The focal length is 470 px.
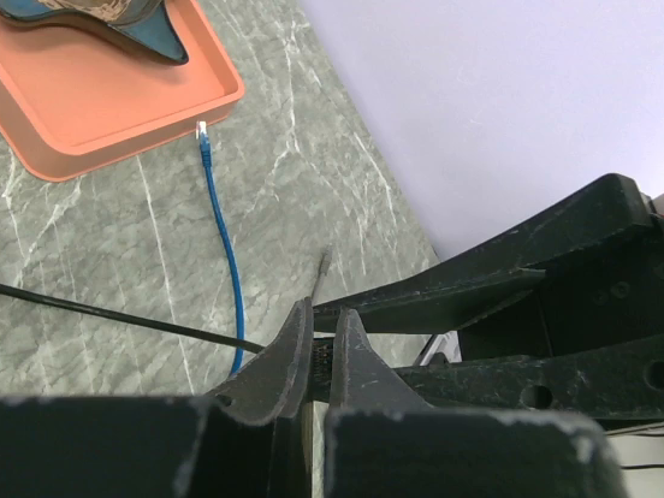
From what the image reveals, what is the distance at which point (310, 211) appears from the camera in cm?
57.6

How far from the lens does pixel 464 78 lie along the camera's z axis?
67.7cm

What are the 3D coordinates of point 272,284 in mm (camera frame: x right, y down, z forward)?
(-61, 37, 493)

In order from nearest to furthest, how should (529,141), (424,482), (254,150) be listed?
(424,482) → (254,150) → (529,141)

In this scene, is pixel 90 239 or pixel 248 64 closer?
pixel 90 239

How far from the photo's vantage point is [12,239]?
337mm

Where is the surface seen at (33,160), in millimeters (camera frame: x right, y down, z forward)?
(-220, -65, 355)

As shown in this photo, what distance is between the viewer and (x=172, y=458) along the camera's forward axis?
3.2 cm

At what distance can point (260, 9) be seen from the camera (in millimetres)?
635

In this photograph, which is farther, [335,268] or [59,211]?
[335,268]

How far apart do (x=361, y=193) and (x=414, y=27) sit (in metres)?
0.256

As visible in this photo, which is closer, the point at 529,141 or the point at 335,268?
the point at 335,268

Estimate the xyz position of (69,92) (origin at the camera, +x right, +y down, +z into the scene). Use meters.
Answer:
(-0.212, -0.127, 0.389)

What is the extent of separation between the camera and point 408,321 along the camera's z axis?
18.1cm

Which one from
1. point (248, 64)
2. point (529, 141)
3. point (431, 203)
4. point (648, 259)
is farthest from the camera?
point (431, 203)

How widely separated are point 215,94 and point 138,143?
0.394ft

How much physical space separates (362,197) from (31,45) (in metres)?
0.409

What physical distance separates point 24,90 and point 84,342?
0.195m

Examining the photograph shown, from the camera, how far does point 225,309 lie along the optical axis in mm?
443

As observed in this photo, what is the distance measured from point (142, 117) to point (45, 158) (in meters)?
0.104

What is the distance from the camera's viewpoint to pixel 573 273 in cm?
16.0

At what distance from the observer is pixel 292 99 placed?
0.623 meters

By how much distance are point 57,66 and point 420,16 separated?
48.5cm
